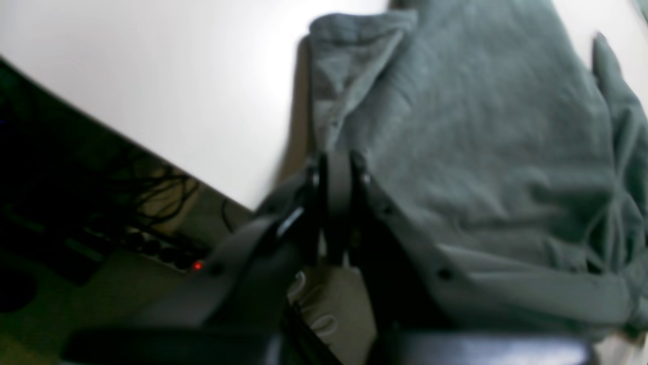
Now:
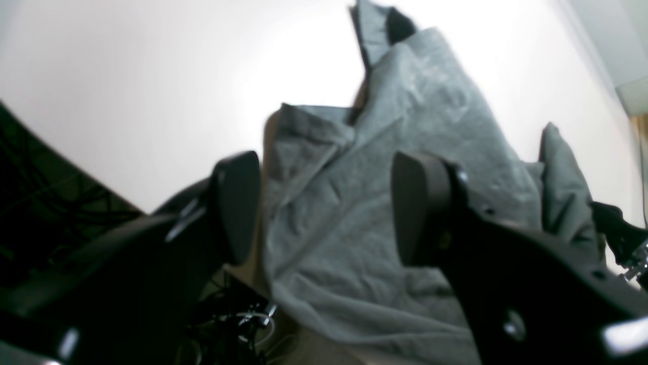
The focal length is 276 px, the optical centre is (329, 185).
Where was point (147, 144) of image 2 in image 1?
[142, 70]
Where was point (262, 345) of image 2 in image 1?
[296, 295]
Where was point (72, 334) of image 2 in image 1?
on the gripper
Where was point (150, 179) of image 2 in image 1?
[151, 112]
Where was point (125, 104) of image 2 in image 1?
[109, 23]
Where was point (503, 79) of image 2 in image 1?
out of view
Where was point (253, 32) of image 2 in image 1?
out of view
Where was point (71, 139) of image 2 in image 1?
[53, 67]
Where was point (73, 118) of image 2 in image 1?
[50, 42]
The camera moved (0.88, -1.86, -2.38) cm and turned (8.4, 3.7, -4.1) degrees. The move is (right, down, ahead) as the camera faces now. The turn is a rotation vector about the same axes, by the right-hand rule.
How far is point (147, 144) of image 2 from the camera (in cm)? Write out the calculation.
Same point in image 1: (142, 70)
Lens distortion: small
With the camera's turn undone = (142, 70) rotated by (-8.4, -3.7, 4.1) degrees = (133, 98)
Parallax in y = 98 − 144 = -46 px
Pixels from centre = 98 − 185 = -87 px
Depth = (focal length × move down − pixels from centre × move ahead) / parallax = (276 × (-1.86) − (-87) × (-2.38)) / (-46) = (-513.36 − 207.06) / (-46) = -720.42 / (-46) = 15.7 cm
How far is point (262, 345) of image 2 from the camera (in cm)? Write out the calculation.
Same point in image 1: (296, 295)
Lens distortion: small
With the camera's turn undone = (296, 295) rotated by (-8.4, -3.7, 4.1) degrees = (265, 343)
Parallax in x = 265 − 262 = 3 px, too small to triangulate
Estimated depth ≈ 78.7 cm
